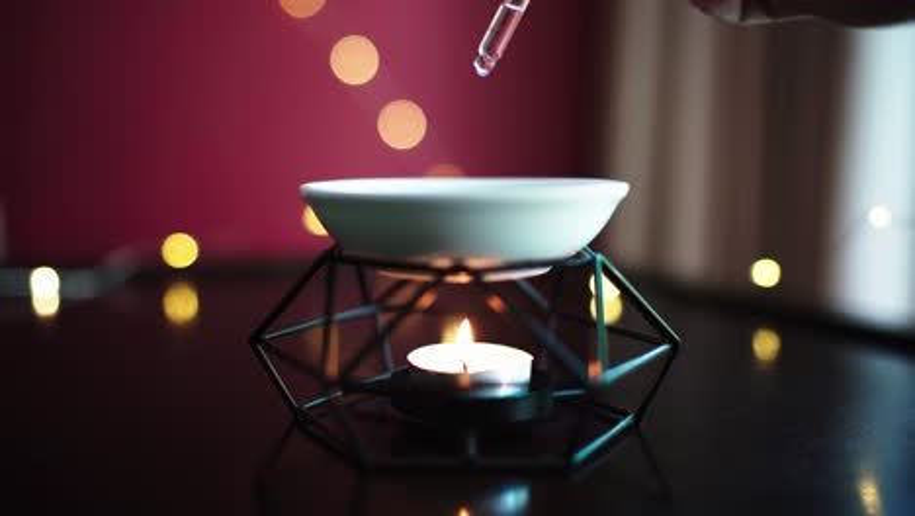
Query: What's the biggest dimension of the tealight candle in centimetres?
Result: 3.8
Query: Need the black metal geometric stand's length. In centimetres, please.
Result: 12.5
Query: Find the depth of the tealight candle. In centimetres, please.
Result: 39.8
